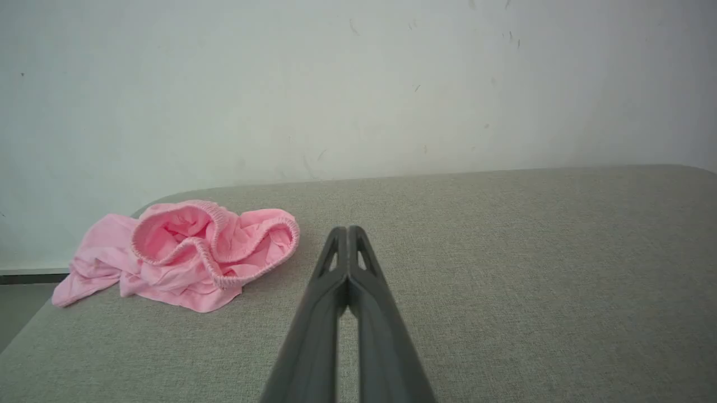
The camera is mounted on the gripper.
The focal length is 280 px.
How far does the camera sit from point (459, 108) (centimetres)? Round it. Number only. 56
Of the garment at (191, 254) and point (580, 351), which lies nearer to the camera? point (580, 351)
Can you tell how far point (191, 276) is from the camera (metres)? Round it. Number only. 0.25
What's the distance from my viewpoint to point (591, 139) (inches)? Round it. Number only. 24
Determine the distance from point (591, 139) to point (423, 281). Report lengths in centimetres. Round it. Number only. 60
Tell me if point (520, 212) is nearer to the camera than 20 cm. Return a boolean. False
